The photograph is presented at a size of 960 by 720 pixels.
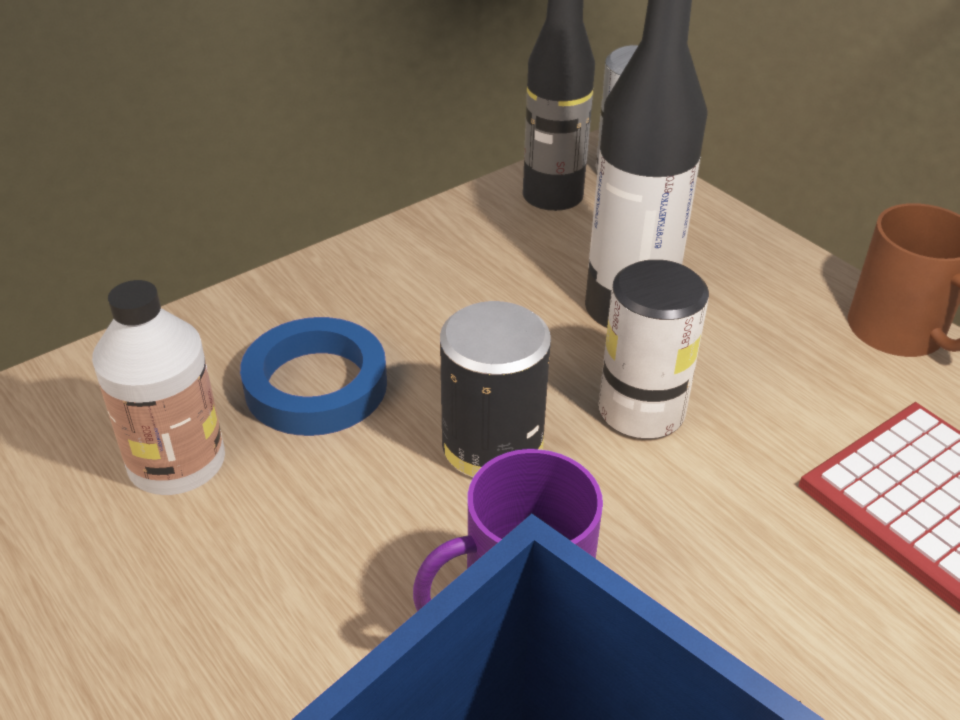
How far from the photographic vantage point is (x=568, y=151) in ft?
3.156

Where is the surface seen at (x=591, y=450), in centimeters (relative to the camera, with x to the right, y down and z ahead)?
(8.2, 6.6, 76.6)

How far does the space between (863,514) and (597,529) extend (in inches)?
9.16

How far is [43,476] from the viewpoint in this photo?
2.432ft

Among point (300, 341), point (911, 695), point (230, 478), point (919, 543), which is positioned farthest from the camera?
point (300, 341)

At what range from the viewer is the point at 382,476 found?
74.4cm

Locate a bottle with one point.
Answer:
(158, 393)

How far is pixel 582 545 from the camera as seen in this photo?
566mm

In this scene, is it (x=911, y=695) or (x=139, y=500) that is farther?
(x=139, y=500)

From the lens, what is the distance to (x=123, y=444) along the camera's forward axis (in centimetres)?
70.7

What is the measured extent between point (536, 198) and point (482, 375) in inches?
14.63

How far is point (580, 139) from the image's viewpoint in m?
0.961

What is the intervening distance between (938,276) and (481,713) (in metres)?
0.524

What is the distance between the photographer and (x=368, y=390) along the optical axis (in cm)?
77.6

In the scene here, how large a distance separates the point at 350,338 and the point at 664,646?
1.559ft

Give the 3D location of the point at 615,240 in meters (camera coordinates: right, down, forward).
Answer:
(0.106, -0.093, 0.813)

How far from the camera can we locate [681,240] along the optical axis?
821mm

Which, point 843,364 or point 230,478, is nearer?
point 230,478
